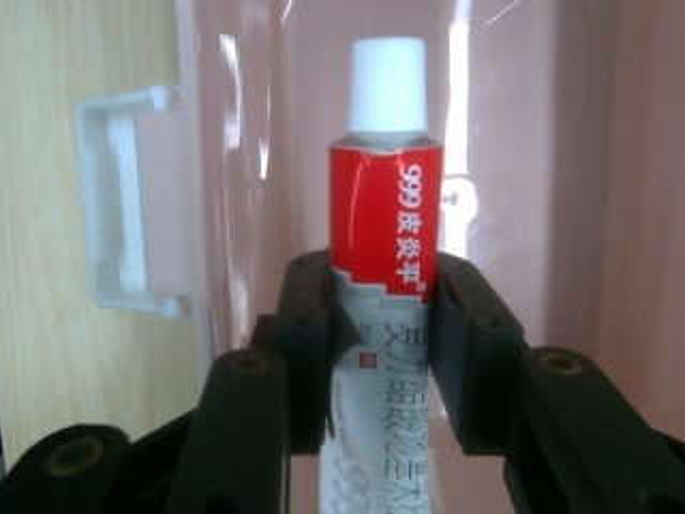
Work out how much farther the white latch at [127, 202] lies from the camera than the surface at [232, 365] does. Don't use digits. forty-three millimetres
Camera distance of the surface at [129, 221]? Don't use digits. one hundred nine millimetres
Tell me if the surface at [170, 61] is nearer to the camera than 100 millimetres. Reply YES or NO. NO
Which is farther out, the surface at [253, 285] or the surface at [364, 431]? the surface at [253, 285]
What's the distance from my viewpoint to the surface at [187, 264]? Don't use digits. eighty-seven millimetres
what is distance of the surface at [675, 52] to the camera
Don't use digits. one hundred seventy millimetres
